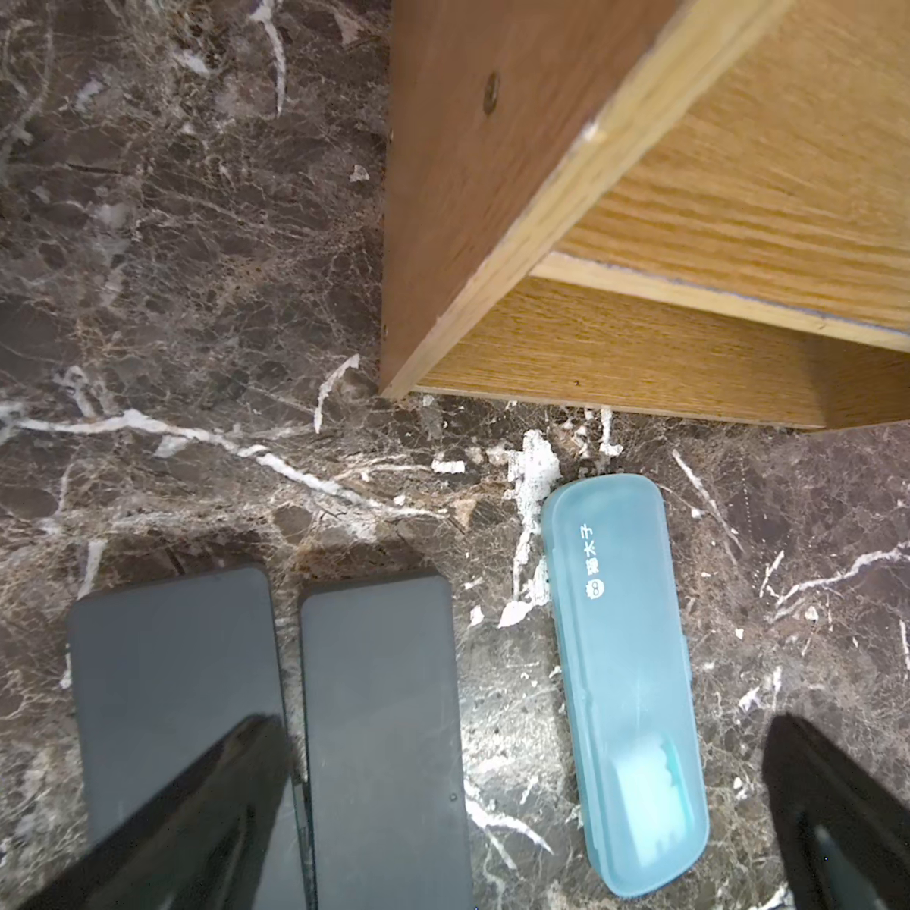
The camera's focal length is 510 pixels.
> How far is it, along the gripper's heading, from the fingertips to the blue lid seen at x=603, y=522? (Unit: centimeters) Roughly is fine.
18 cm
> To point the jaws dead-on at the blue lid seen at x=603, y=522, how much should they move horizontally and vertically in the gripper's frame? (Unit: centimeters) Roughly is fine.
5 cm to the right and 7 cm down
